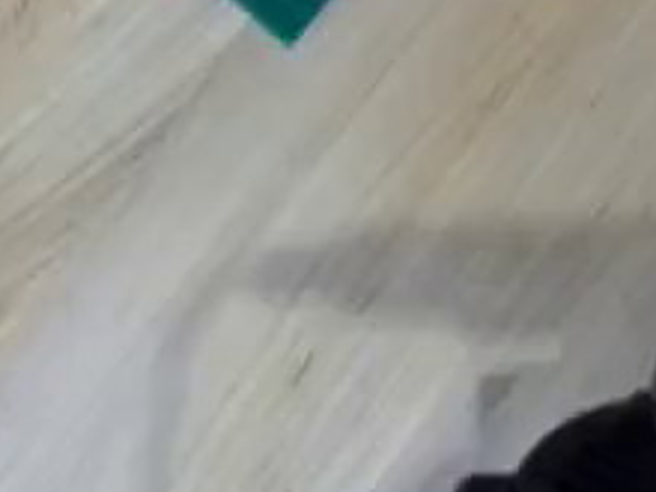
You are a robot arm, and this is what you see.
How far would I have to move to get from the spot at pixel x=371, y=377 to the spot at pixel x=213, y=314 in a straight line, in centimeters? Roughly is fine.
5 centimeters
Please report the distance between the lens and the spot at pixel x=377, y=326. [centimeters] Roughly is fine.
34 centimeters
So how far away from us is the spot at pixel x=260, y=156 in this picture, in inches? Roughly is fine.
14 inches
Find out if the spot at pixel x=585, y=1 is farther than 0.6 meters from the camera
no
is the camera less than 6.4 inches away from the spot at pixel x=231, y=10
no
